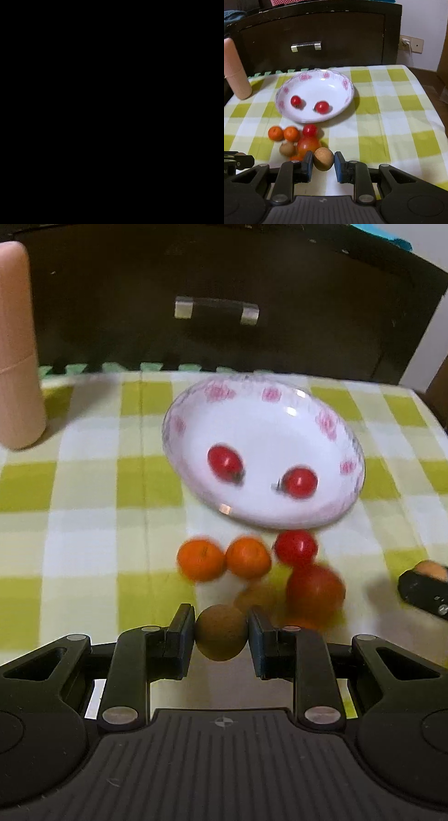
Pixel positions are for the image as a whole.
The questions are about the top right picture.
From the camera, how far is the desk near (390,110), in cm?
Roughly 31.2 centimetres from the viewpoint.
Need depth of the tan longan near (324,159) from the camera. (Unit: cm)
Close to 12.6 centimetres.
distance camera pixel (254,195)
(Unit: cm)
Somewhere near 5.0 centimetres.
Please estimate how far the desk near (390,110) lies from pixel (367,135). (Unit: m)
My estimate is 0.088 metres.
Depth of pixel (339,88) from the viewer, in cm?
Its depth is about 35.6 centimetres.
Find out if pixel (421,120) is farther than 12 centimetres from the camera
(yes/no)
yes
